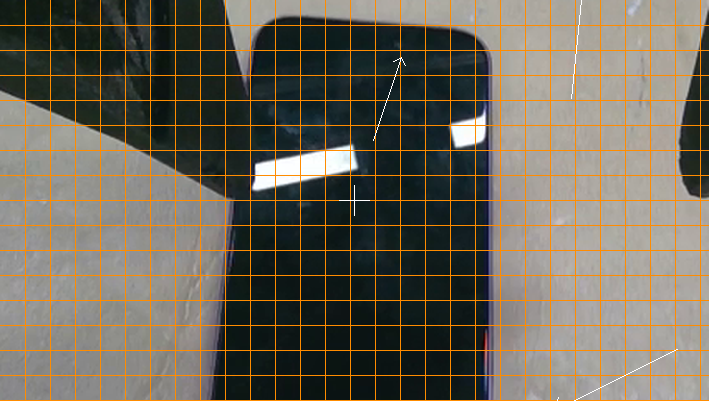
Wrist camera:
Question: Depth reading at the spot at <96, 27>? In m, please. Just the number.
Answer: 0.094

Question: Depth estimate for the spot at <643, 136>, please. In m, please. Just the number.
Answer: 0.218

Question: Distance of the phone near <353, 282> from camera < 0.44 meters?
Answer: yep

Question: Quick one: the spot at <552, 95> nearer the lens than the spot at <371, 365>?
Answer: nope

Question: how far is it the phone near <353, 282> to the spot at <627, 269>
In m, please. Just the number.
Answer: 0.079

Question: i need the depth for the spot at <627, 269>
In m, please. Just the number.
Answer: 0.200

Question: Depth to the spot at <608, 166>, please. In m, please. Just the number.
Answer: 0.214

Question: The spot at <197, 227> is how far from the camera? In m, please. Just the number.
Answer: 0.207

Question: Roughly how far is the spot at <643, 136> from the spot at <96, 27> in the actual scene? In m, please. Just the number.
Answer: 0.174

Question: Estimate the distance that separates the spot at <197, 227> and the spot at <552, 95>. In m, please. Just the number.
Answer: 0.114

